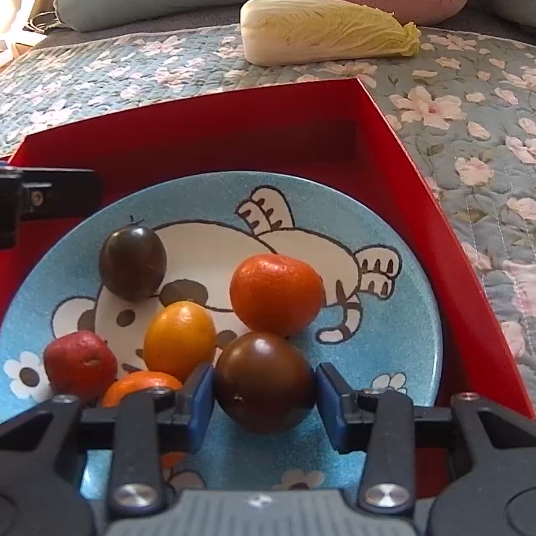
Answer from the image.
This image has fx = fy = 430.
If this photo were mirrored horizontally, which would appear on the right, the small red fruit located at (79,366) or the yellow-orange fruit located at (180,340)?
the small red fruit

If the yellow-orange fruit located at (180,340) were in the middle of the frame, which direction, left or right, would the camera turn to put the small red fruit located at (79,366) there instead?
left

In the picture, is moving to the red tray located at (445,236) from the centre a move towards or away from the right edge?
towards

If the left and right halves of the photo were swapped, would the part of the red tray located at (445,236) end up in the left half?
yes

